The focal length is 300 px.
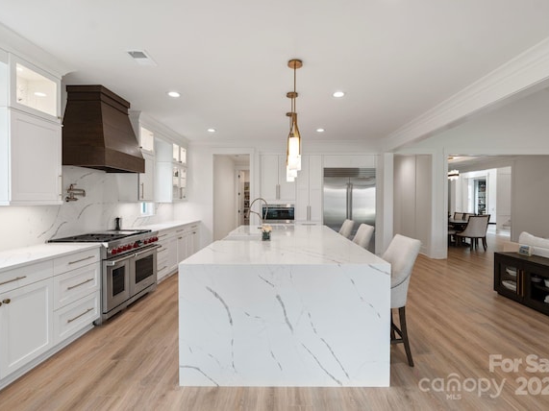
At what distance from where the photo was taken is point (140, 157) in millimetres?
3965

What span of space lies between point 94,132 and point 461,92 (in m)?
4.13

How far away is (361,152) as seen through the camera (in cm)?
646

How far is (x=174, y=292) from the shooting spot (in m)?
4.12

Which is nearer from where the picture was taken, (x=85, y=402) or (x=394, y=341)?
(x=85, y=402)

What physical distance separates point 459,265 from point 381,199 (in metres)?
1.95

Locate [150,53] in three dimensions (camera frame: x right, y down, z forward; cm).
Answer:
(-109, -134, 264)

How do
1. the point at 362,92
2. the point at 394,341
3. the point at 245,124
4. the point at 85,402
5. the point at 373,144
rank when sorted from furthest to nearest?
1. the point at 373,144
2. the point at 245,124
3. the point at 362,92
4. the point at 394,341
5. the point at 85,402

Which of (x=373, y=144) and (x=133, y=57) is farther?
(x=373, y=144)

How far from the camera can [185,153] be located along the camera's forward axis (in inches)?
245

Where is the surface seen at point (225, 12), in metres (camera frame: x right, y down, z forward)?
(-0.33, -1.32, 2.05)

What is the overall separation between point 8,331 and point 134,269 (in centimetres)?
154

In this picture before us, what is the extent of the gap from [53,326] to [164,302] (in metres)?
1.40

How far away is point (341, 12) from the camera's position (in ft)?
6.67

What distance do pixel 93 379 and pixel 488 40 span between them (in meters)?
3.97

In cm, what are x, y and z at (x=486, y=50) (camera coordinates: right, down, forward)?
(182, -133, 251)

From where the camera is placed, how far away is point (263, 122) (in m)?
4.90

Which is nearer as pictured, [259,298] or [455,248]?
[259,298]

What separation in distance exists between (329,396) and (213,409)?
2.40 feet

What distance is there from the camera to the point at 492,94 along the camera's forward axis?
9.95 feet

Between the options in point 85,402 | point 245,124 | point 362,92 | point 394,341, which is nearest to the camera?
point 85,402

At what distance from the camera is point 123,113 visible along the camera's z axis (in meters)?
3.75

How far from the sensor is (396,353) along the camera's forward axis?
2.47m
